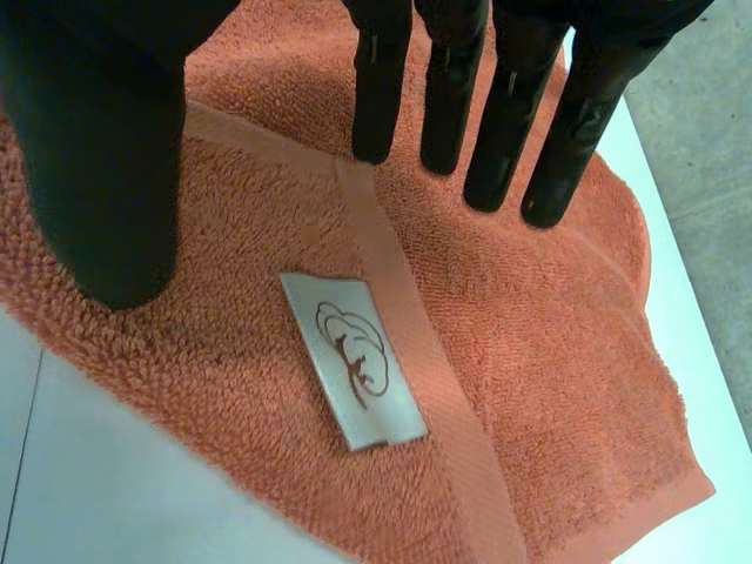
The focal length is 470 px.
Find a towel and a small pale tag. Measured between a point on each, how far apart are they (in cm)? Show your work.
Towel: at (555, 455), depth: about 19.9 cm
Small pale tag: at (371, 402), depth: about 14.5 cm
Difference across the image: about 8.8 cm
Depth difference = 19.9 - 14.5 = 5.4 cm
Distance = sqrt(difference across the image^2 + depth difference^2) = sqrt(8.8^2 + 5.4^2) = 10.3 cm
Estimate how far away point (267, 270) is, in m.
0.139
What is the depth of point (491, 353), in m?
0.196
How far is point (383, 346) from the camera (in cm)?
15.7
